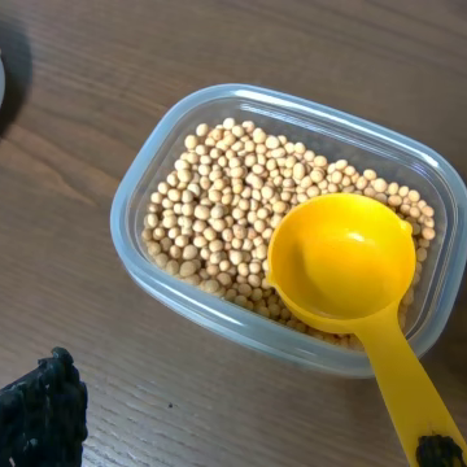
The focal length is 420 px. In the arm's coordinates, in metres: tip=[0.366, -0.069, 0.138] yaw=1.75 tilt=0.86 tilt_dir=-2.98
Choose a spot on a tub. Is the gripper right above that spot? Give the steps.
Tub: pixel (257, 328)
Spot straight below the gripper: (274, 407)
Error right in the picture ≈ -0.008 m
Error up in the picture ≈ 0.028 m
Picture right, in the arm's axes = (cos(yaw), sin(yaw)) = (cos(1.75), sin(1.75)) = (-0.178, 0.984)
Picture up, in the arm's axes = (-sin(yaw), cos(yaw)) = (-0.984, -0.178)
Move = error right × picture right + error up × picture up = -0.008 × (-0.178, 0.984) + 0.028 × (-0.984, -0.178) = (-0.026, -0.013) m
Goal = tip + move = (0.366, -0.069) + (-0.026, -0.013) = (0.340, -0.082) m
Distance to move = √((-0.026)² + (-0.013)²) = 0.029 m
Lined up (within 0.02 m)? 0.029 ≥ 0.02, so no
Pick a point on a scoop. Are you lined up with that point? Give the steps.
Scoop: pixel (347, 265)
Spot straight below the gripper: (274, 407)
Error right in the picture ≈ 0.035 m
Error up in the picture ≈ 0.066 m
Picture right, in the arm's axes = (cos(yaw), sin(yaw)) = (cos(1.75), sin(1.75)) = (-0.178, 0.984)
Picture up, in the arm's axes = (-sin(yaw), cos(yaw)) = (-0.984, -0.178)
Move = error right × picture right + error up × picture up = 0.035 × (-0.178, 0.984) + 0.066 × (-0.984, -0.178) = (-0.071, 0.023) m
Goal = tip + move = (0.366, -0.069) + (-0.071, 0.023) = (0.295, -0.046) m
Distance to move = √((-0.071)² + 0.023²) = 0.075 m
Lined up (within 0.02 m)? 0.075 ≥ 0.02, so no
